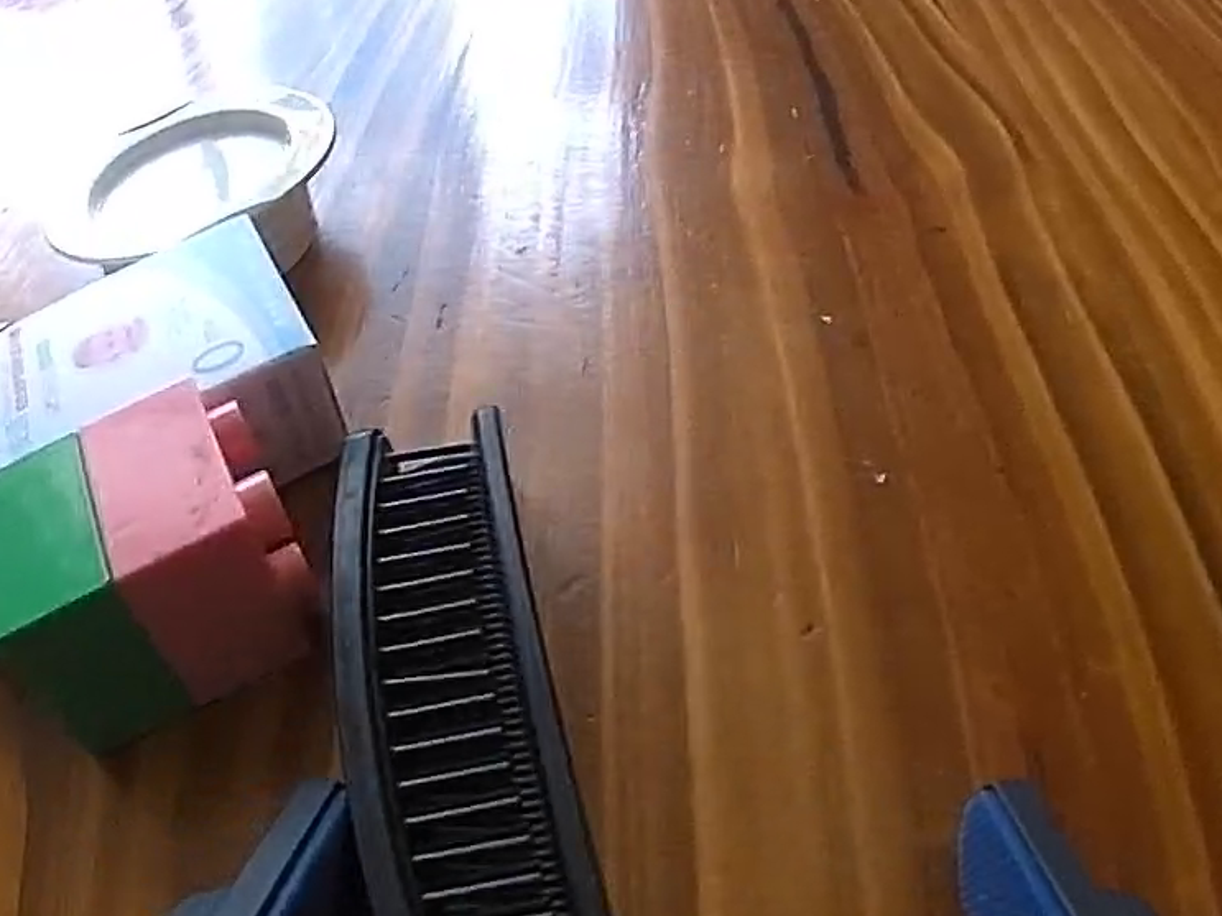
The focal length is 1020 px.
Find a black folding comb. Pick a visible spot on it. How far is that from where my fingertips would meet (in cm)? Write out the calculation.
Where the fingertips would meet: at (669, 814), depth ≈ 12.9 cm
Black folding comb: at (456, 763), depth ≈ 11.7 cm
Ahead = object depth - fingertip depth = 11.7 - 12.9 = -1.2 cm
Right of the fingertips ≈ -2.5 cm
Down from the fingertips ≈ -0.9 cm
Total distance = √(ahead² + right² + down²) = √((-1.2)² + (-2.5)² + (-0.9)²) = 2.9 cm
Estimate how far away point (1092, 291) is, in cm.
19.3
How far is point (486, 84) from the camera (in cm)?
24.7
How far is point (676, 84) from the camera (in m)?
0.244
